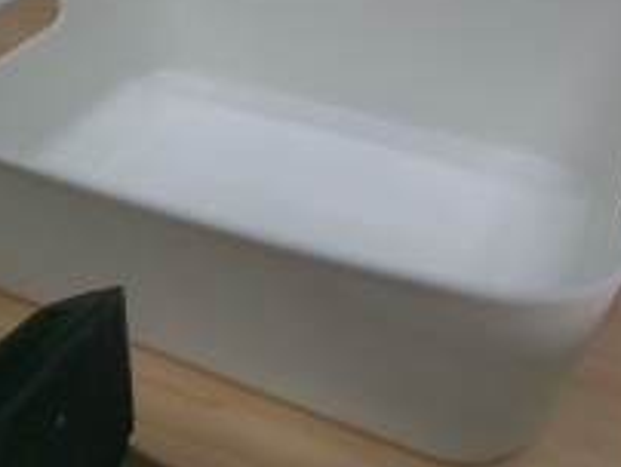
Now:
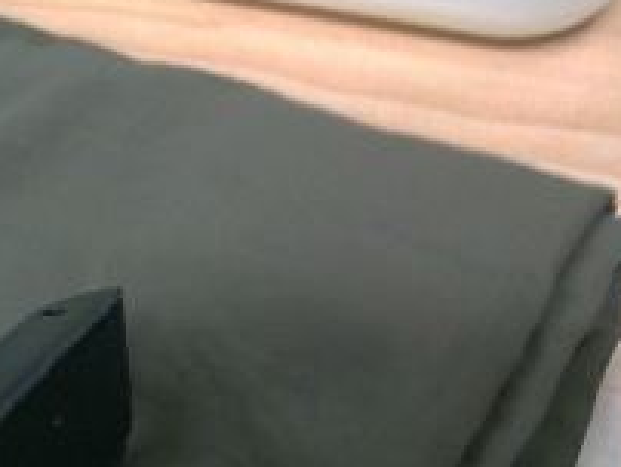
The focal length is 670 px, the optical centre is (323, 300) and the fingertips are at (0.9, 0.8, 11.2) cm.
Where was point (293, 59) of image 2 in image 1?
[271, 453]
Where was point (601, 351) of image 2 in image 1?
out of view
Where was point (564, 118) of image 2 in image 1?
out of view
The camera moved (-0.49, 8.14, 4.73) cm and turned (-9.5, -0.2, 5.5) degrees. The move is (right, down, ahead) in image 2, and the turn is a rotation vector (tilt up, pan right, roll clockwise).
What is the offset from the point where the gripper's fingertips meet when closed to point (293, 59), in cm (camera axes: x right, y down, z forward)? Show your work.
Same point in image 1: (271, 453)
Lens distortion: small
Corrected for the turn = (271, 453) rotated by (9.5, 0.2, -5.5) degrees = (284, 344)
Disparity in y = 344 - 59 = 285 px
Pixels from centre = 344 - 300 = 44 px
Depth = (focal length · move down - pixels from centre · move ahead) / disparity = (670 · 8.14 - 44 · 4.73) / 285 = (5453.8 - 208.12) / 285 = 5245.68 / 285 = 18.4 cm
Right of the camera = (x - centre x) · depth / focal length = (293 - 323) · 18.4 / 670 = -0.8 cm
Down from the camera = (y - centre y) · depth / focal length = (59 - 300) · 18.4 / 670 = -6.6 cm
Offset = (right, down, depth) - fingertips = (-0.8, -6.6, 18.4) - (0.9, 0.8, 11.2) = (-1.7, -7.4, 7.2) cm
Between the fingers? no
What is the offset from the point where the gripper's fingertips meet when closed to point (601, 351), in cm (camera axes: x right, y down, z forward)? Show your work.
Same point in image 1: out of view, so can't triangulate
Estimated depth ≈ 11.4 cm
Right of the camera = (x - centre x) · depth / focal length = (601 - 323) · 11.4 / 670 = 4.7 cm
Down from the camera = (y - centre y) · depth / focal length = (351 - 300) · 11.4 / 670 = 0.9 cm
Offset = (right, down, depth) - fingertips = (4.7, 0.9, 11.4) - (0.9, 0.8, 11.2) = (3.8, 0.1, 0.2) cm
Between the fingers? maybe
